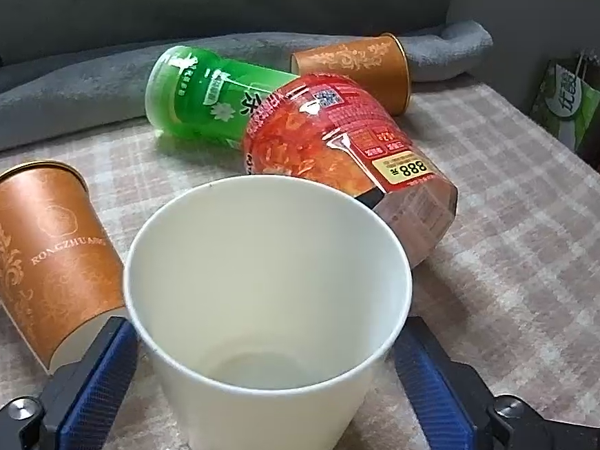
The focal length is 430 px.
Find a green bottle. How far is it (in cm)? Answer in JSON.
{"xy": [199, 93], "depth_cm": 26.7}
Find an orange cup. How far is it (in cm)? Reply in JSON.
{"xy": [34, 233], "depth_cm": 15.7}
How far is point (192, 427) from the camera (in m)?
0.114
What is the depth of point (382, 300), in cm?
11.8
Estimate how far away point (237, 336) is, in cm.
15.9
